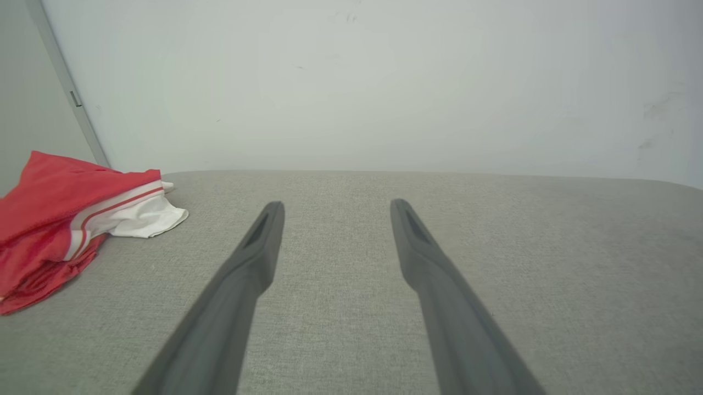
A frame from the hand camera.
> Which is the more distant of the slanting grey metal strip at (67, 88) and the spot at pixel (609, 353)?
The slanting grey metal strip at (67, 88), by depth.
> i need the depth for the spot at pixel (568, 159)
The depth is 676 millimeters.
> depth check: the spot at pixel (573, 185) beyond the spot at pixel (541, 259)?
Yes
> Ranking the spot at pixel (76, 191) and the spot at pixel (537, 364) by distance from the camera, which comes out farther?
The spot at pixel (76, 191) lies farther out.
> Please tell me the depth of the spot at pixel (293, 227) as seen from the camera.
Close to 334 millimeters.
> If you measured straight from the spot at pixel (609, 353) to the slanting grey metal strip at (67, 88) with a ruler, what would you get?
It's about 1031 millimeters.
